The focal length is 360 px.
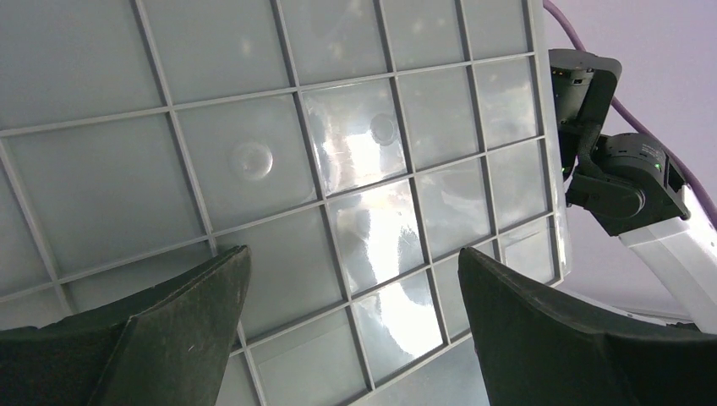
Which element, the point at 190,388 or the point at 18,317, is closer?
the point at 190,388

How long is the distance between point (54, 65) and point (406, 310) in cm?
18.8

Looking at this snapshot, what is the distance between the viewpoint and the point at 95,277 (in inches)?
5.31

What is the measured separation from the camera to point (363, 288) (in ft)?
0.63

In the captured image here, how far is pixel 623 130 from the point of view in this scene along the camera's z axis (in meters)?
0.59

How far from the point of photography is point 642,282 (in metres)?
0.69

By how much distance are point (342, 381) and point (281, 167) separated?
0.380ft

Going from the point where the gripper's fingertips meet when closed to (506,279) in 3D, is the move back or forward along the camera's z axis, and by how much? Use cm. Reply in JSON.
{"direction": "back", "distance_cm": 4.4}

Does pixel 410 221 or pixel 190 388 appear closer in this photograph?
pixel 190 388

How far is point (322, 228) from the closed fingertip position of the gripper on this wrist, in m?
0.03

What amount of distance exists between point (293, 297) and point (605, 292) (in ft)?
2.59

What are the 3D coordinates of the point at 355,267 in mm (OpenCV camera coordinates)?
(-3, 31, 187)

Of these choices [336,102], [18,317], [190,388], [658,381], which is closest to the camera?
[658,381]

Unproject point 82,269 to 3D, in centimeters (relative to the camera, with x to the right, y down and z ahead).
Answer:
(-10.2, 2.3, 13.2)

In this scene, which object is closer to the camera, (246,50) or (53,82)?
(53,82)

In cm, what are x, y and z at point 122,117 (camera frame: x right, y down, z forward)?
(-8.9, -3.3, 13.4)

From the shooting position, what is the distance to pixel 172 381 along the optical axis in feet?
0.29

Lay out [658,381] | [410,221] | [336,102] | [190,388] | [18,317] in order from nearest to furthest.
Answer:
[658,381], [190,388], [18,317], [336,102], [410,221]

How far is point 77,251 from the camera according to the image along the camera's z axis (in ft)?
0.43

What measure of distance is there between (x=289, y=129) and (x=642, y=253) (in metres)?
0.34

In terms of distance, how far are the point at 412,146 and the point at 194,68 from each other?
112 millimetres

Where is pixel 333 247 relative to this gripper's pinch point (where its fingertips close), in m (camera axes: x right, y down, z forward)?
(-0.011, 0.001, 0.031)

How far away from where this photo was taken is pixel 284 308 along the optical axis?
17.4 cm

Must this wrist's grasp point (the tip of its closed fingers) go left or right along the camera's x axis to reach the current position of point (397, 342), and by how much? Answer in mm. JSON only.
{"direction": "right", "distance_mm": 23}

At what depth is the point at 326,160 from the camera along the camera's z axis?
0.574 ft

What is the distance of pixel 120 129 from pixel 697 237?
0.42 m

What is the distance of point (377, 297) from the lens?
19.5 cm
